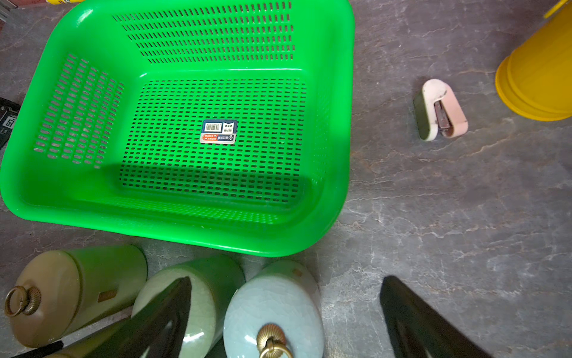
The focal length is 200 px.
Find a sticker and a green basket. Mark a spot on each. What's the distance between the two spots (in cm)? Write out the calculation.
Sticker: at (219, 131), depth ≈ 29.7 cm
Green basket: at (145, 67), depth ≈ 33.4 cm
Gap in the image plane ≈ 17.1 cm
Depth gap = 33.4 - 29.7 = 3.7 cm
Straight-line distance = √(gap in the image plane² + depth gap²) = √(17.1² + 3.7²) = 17.5 cm
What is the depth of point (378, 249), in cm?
23.4
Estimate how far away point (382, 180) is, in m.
0.249
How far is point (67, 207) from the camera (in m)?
0.209
